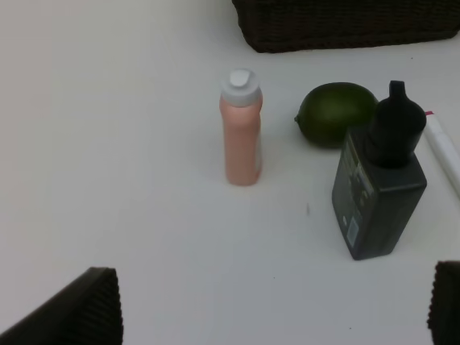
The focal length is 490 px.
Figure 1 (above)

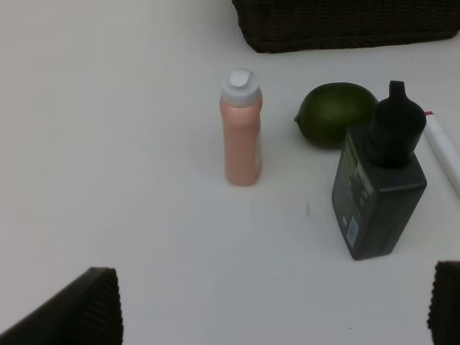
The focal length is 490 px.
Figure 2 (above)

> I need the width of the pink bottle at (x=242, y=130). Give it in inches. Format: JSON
{"answer_in": 1.2}
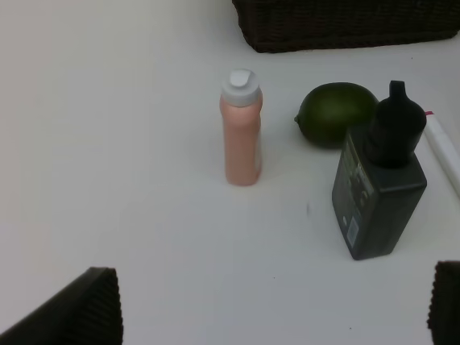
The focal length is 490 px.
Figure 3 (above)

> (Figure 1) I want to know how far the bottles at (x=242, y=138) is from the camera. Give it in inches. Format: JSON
{"answer_in": 15.0}
